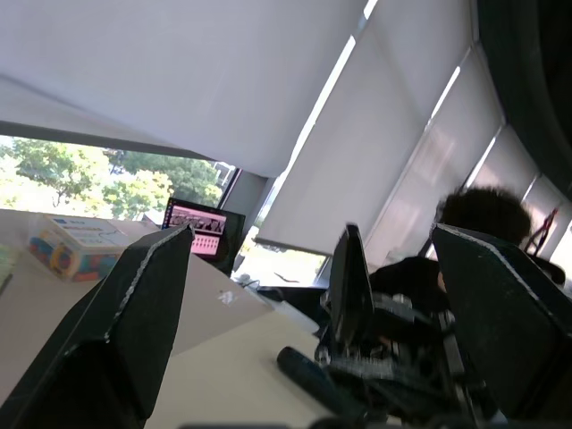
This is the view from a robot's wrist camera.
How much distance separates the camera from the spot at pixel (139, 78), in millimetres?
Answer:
Approx. 742mm.
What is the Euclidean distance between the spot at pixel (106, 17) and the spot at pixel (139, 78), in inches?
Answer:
Approx. 5.1in.
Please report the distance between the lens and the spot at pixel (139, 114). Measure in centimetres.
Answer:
Approx. 77.8cm.
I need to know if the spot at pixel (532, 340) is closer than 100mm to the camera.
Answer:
Yep.
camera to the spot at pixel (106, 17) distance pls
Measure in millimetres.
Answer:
Approx. 636mm.
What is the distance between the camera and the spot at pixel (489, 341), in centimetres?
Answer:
Approx. 7.4cm.
